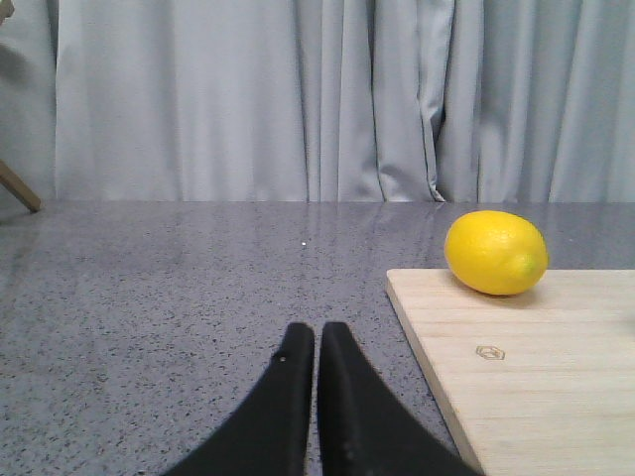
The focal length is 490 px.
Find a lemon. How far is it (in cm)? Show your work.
Pixel: (497, 253)
Opposite edges: (496, 211), (496, 295)
Size in the image = 295 - 211 = 84 px
Actual size ≈ 6.5 cm
Distance = focal length · actual size / size in the image = 490 · 6.5 / 84 = 37.9 cm
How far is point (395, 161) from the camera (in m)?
0.74
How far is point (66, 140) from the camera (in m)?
0.69
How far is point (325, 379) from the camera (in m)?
0.10
